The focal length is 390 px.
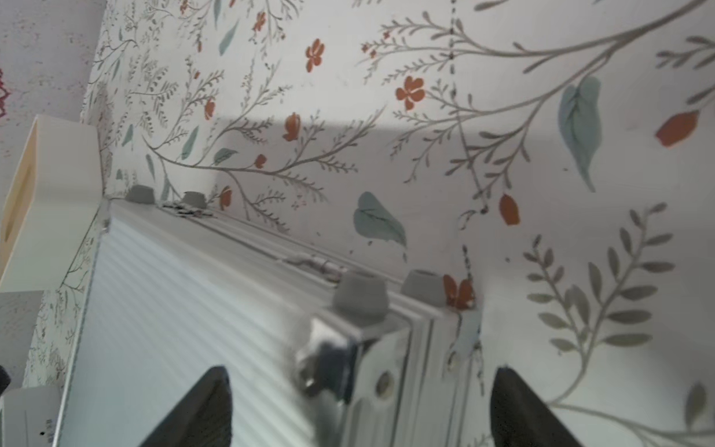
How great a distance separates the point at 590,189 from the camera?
118 mm

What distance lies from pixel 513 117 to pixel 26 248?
0.523 m

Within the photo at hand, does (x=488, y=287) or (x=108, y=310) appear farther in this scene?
(x=108, y=310)

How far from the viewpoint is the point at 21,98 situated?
0.555m

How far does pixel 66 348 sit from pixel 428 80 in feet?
1.663

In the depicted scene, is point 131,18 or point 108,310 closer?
point 108,310

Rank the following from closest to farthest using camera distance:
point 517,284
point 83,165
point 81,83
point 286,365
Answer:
point 286,365
point 517,284
point 83,165
point 81,83

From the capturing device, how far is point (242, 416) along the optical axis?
11.9cm

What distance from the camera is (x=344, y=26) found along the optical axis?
0.645 ft

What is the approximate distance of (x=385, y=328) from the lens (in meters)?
0.101

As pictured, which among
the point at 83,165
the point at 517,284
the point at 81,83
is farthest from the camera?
the point at 81,83

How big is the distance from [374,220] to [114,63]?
473 mm

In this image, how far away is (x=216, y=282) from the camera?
136 millimetres

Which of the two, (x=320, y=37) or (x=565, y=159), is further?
(x=320, y=37)

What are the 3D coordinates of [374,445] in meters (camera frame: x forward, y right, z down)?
(0.104, 0.004, 0.051)

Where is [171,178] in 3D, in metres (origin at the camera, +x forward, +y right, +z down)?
(0.325, -0.156, -0.037)

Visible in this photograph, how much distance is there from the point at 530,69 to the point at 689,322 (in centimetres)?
8.3

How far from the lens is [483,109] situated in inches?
5.59

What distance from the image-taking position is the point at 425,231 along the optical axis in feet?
0.512

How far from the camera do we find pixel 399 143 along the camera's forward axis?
167 millimetres

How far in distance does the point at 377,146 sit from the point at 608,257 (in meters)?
0.098

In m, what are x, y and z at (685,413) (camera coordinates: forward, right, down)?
(0.103, 0.082, 0.044)

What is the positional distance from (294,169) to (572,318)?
148mm
